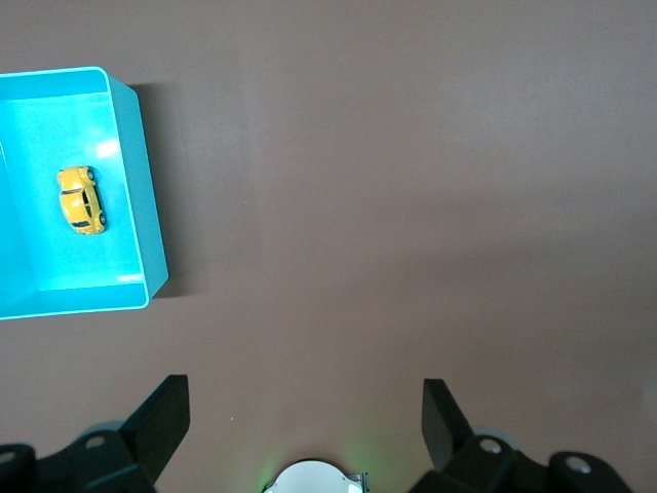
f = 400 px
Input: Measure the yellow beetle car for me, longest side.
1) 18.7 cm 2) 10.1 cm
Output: 2) 10.1 cm
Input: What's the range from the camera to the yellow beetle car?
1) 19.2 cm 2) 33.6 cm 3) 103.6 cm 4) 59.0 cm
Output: 4) 59.0 cm
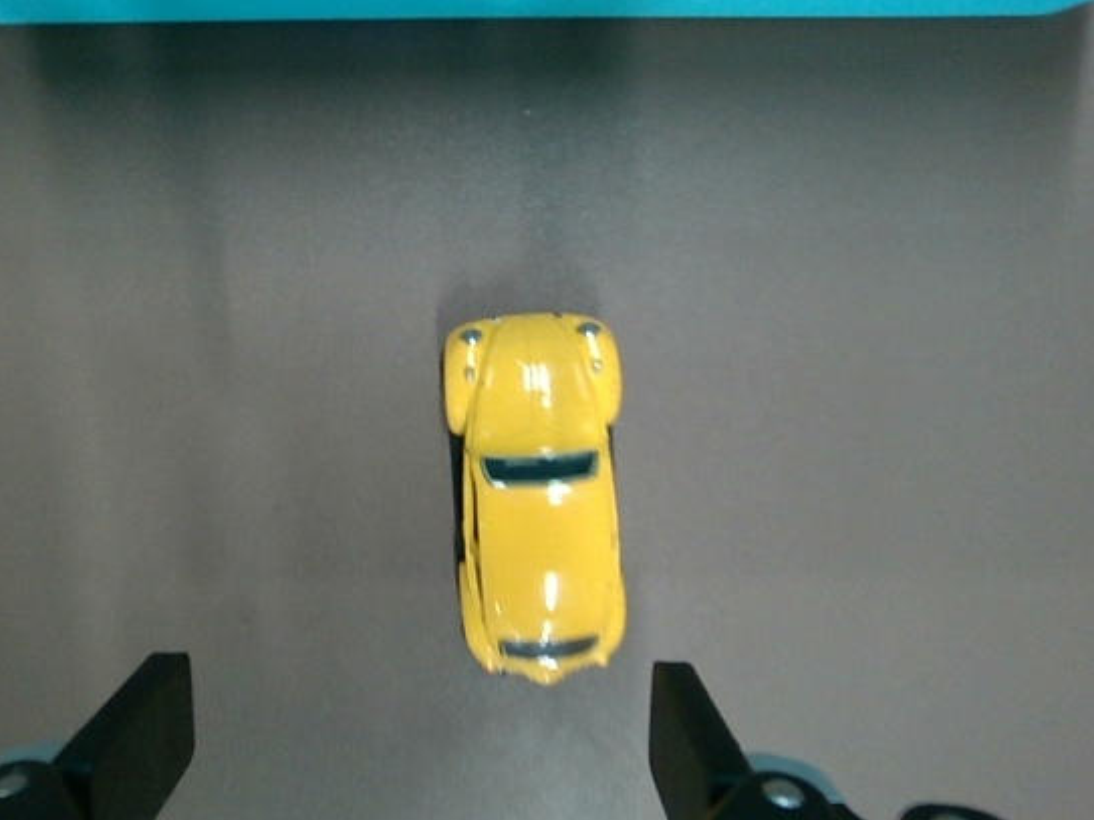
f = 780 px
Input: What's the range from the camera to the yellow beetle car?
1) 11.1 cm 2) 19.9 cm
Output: 2) 19.9 cm
